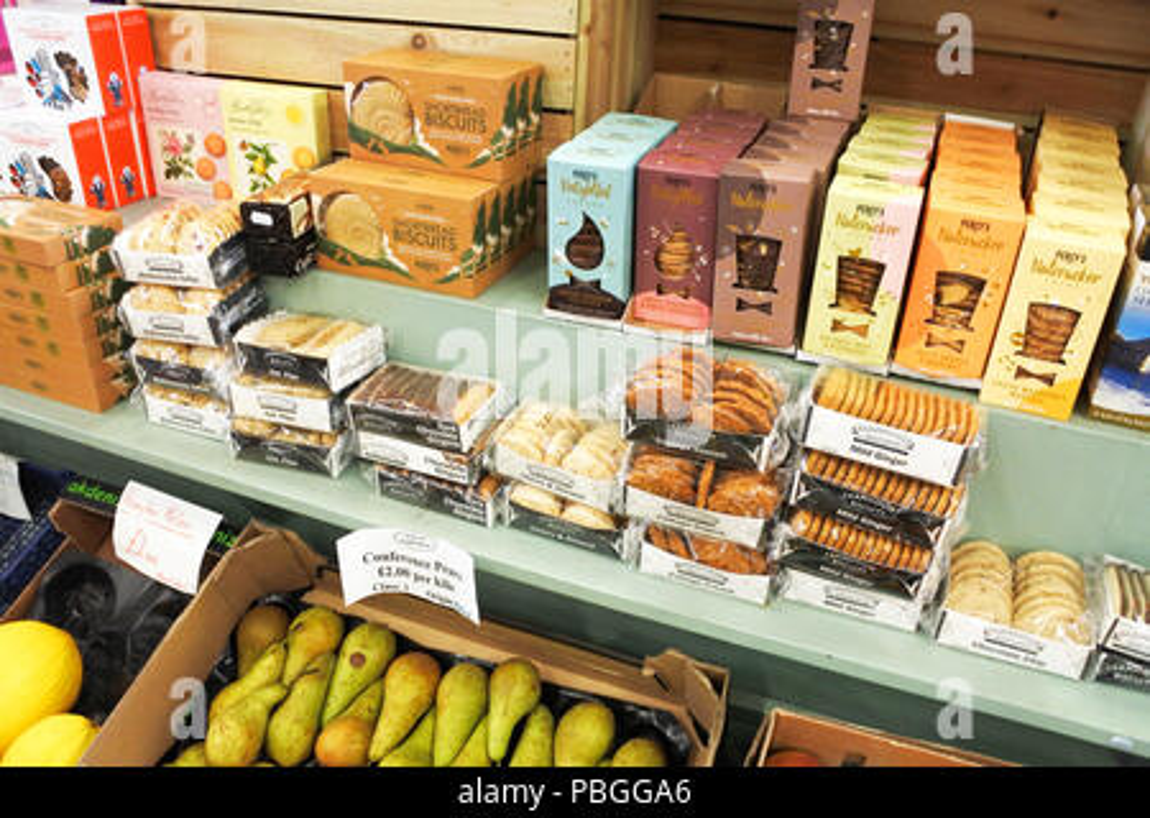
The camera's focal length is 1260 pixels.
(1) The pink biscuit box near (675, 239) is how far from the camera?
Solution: Looks like 110.7 centimeters.
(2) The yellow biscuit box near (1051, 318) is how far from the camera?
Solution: Looks like 101.6 centimeters.
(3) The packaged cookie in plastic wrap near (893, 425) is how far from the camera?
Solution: Looks like 101.1 centimeters.
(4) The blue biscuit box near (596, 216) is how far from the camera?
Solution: Looks like 111.8 centimeters.
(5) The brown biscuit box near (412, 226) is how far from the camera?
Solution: Looks like 119.3 centimeters.
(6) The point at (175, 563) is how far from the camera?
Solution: Looks like 127.2 centimeters.
